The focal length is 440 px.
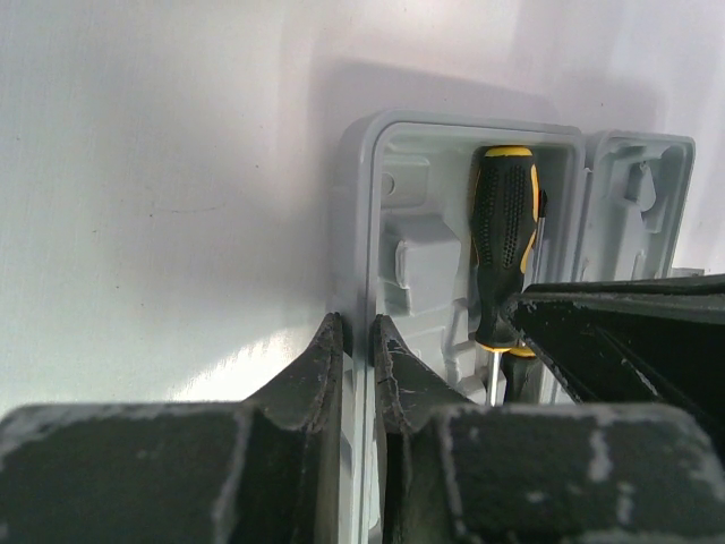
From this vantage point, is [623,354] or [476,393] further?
[476,393]

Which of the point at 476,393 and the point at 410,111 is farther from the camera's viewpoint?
the point at 476,393

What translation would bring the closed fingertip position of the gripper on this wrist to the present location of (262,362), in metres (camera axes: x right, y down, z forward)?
(-0.033, 0.012, 0.000)

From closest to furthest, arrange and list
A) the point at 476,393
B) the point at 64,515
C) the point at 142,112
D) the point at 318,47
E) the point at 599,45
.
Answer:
the point at 64,515 < the point at 142,112 < the point at 318,47 < the point at 476,393 < the point at 599,45

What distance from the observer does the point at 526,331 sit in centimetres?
16.9

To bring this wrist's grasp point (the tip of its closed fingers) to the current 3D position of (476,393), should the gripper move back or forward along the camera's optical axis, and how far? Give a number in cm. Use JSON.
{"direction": "forward", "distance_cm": 4.8}

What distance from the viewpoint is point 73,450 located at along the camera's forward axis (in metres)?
0.032

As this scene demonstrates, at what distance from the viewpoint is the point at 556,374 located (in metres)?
0.161

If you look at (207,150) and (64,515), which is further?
(207,150)

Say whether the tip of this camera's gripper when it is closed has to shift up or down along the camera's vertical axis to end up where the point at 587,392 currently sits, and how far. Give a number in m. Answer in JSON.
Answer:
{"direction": "down", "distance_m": 0.023}

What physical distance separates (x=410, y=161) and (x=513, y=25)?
8.2cm

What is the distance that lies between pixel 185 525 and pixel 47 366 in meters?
0.109

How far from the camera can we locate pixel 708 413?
12.7cm

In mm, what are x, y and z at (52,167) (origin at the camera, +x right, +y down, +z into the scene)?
(-74, -25, 103)

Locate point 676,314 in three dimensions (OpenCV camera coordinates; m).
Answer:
(0.092, 0.012, 0.129)

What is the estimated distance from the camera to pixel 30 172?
101mm

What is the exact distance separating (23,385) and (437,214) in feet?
0.453

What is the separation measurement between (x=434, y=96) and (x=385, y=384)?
0.120m

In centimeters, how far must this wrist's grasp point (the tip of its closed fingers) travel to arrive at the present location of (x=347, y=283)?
1.7

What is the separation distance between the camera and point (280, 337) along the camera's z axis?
0.151 m

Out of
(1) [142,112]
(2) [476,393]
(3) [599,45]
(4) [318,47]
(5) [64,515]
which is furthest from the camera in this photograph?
(3) [599,45]

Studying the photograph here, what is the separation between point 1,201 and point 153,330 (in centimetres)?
4.8

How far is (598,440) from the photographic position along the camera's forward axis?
0.106 feet

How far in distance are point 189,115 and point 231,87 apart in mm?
14

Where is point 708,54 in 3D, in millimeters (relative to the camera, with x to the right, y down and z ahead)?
(236, -150, 300)

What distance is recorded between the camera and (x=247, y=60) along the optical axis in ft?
0.404

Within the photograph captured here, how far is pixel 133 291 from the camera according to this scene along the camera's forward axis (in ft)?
0.394
